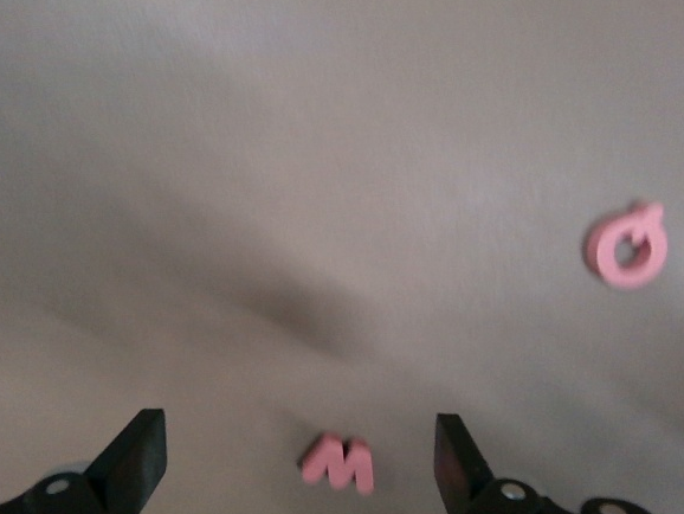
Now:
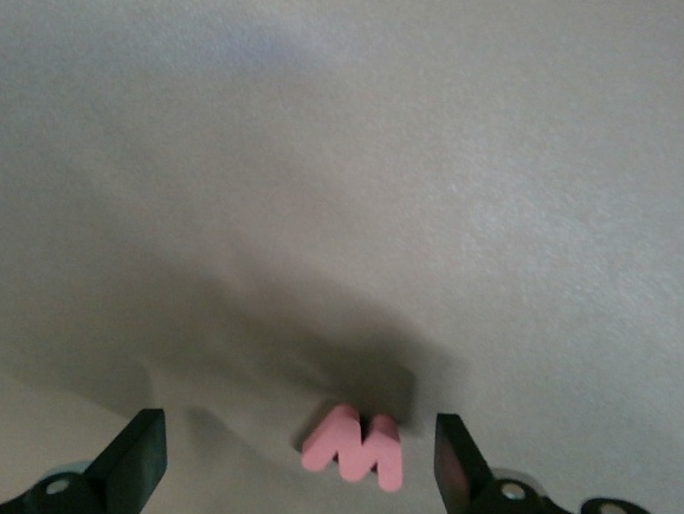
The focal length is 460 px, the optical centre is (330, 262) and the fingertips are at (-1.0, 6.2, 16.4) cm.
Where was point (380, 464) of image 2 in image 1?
[357, 474]
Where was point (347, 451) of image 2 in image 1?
[334, 465]
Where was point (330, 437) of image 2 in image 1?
[322, 455]
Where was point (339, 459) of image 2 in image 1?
[328, 472]
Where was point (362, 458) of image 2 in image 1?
[345, 470]
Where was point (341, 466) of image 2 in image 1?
[330, 477]
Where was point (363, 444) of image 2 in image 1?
[345, 459]
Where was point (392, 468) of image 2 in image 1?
[366, 477]
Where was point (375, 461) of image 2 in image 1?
[354, 472]
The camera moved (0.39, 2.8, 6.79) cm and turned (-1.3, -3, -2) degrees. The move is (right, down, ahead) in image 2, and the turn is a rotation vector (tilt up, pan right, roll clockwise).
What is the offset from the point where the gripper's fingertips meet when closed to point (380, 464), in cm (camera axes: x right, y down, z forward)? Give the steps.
Match in image 1: (357, 474)
Lens distortion: small
Without the rotation = (357, 474) rotated by (1.3, 3, 2) degrees = (374, 464)
Shift in x = 374 − 380 = -6 px, too small to triangulate
Depth ≈ 15.2 cm
Right of the camera = (x − centre x) × depth ÷ focal length = (380 − 330) × 15.2 ÷ 460 = 1.7 cm
Down from the camera = (y − centre y) × depth ÷ focal length = (464 − 262) × 15.2 ÷ 460 = 6.7 cm
From the fingertips = (right, down, depth) − fingertips = (1.7, 6.7, 15.2) − (-1.0, 6.2, 16.4) = (2.7, 0.5, -1.2) cm
Between the fingers? maybe
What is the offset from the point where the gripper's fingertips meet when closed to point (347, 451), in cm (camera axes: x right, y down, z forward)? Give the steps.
Match in image 1: (334, 465)
Lens distortion: small
Without the rotation = (334, 465) rotated by (1.3, 3, 2) degrees = (351, 453)
Shift in x = 351 − 347 = 4 px, too small to triangulate
Depth ≈ 15.1 cm
Right of the camera = (x − centre x) × depth ÷ focal length = (347 − 330) × 15.1 ÷ 460 = 0.6 cm
Down from the camera = (y − centre y) × depth ÷ focal length = (451 − 262) × 15.1 ÷ 460 = 6.2 cm
From the fingertips = (right, down, depth) − fingertips = (0.6, 6.2, 15.1) − (-1.0, 6.2, 16.4) = (1.6, 0.0, -1.3) cm
Between the fingers? yes
